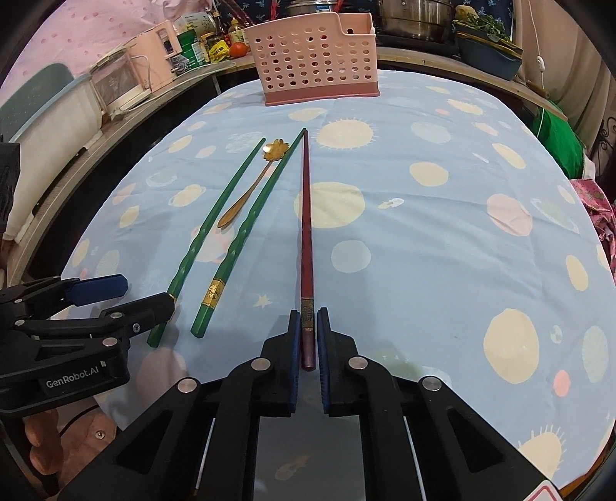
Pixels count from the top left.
**Question:** depth from camera for the red chopstick near (306, 227)
(Unit: centimetres) Digits only.
**Answer:** 16.1

**Question:** Which sits closer to the camera, the spot at pixel (193, 194) or the spot at pixel (434, 106), in this frame?
**Answer:** spot at pixel (193, 194)

**Question:** From the spot at pixel (457, 239), how far is the red chopstick near (306, 227), in centimetres? Digits only.
**Answer:** 10.5

**Question:** Find the real distance, not the image one, between the spot at pixel (188, 74) and the spot at pixel (412, 86). (Unit: centimetres) Digits only.
**Answer:** 68.9

